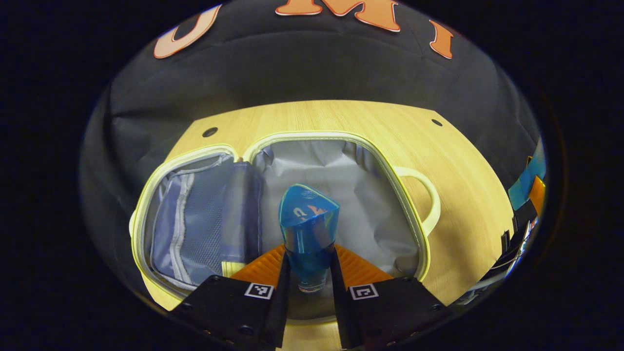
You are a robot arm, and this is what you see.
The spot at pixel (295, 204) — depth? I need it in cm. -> 9.6
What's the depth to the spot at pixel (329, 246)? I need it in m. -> 0.106
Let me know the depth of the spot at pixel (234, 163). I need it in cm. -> 22.8
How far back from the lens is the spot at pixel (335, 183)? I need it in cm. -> 28.2
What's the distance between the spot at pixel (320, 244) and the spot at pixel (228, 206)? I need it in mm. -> 140
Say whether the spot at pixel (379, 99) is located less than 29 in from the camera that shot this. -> Yes
